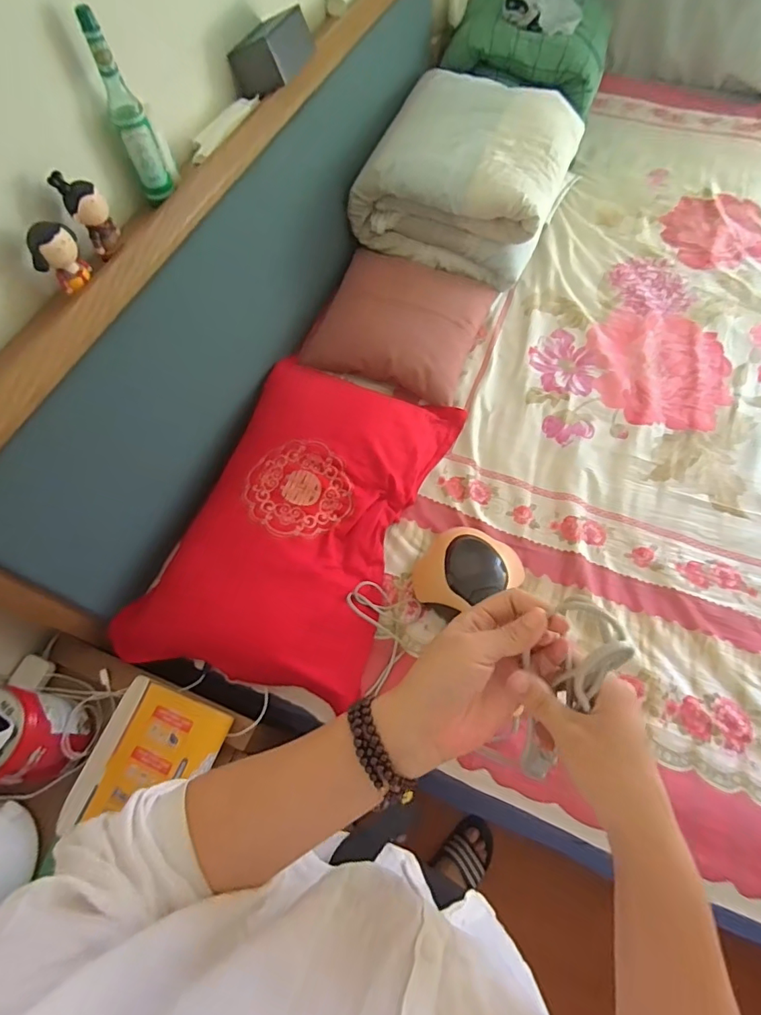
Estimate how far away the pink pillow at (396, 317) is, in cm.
122.4
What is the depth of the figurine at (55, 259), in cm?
69.1
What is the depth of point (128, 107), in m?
0.71
